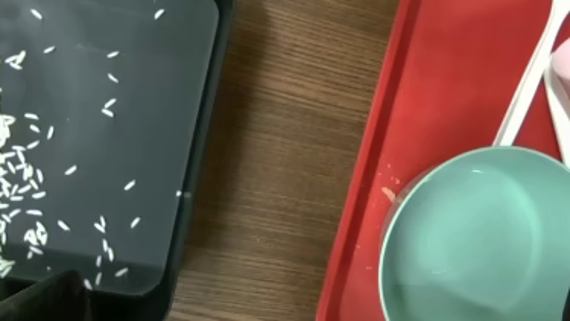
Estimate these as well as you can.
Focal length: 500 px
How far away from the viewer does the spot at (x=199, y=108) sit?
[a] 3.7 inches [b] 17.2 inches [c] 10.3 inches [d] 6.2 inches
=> [c] 10.3 inches
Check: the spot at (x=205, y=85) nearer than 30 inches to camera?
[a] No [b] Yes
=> [b] Yes
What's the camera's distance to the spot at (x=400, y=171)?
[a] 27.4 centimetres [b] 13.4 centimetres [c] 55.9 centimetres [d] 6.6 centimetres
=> [a] 27.4 centimetres
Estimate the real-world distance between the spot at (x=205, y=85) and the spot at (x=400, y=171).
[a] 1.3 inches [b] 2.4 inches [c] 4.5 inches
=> [c] 4.5 inches
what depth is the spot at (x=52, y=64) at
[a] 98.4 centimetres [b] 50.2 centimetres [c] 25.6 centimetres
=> [c] 25.6 centimetres
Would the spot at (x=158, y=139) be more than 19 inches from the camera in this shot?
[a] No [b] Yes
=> [a] No
